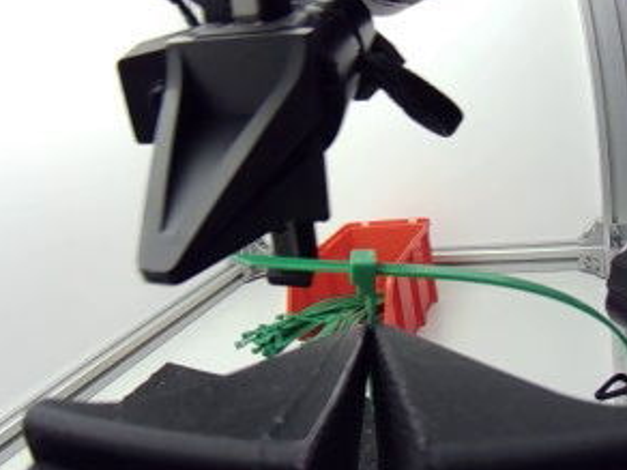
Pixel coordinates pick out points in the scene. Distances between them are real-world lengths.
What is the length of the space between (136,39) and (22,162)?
32.4 cm

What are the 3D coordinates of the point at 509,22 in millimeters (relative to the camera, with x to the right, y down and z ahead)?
(296, -326, 651)

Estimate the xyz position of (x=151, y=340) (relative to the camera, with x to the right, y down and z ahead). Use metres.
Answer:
(-0.277, 0.179, 0.783)

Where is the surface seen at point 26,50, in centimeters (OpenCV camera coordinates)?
(-44.3, -26.8, 60.9)

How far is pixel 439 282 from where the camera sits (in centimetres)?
78.9

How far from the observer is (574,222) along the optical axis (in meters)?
0.71

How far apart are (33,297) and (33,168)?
18.8 cm

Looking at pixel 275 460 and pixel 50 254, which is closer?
pixel 275 460

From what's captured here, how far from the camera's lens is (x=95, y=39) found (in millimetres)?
722

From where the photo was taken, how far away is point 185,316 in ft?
2.81

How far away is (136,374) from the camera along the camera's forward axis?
27.65 inches

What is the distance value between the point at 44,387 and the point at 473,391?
29.27 inches

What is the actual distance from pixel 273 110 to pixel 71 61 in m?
0.72

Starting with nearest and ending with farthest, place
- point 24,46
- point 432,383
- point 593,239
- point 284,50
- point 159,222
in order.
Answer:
point 432,383
point 159,222
point 284,50
point 24,46
point 593,239

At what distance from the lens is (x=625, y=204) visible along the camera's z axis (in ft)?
2.06

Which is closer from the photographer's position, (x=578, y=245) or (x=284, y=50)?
(x=284, y=50)

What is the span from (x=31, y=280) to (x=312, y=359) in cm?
69.6

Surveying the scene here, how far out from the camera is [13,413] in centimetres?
56.3

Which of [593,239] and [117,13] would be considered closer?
[593,239]

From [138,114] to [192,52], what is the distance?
0.07m

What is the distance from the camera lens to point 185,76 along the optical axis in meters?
0.14

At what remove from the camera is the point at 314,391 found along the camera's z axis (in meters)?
0.06

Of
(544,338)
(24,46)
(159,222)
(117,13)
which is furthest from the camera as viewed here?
(117,13)
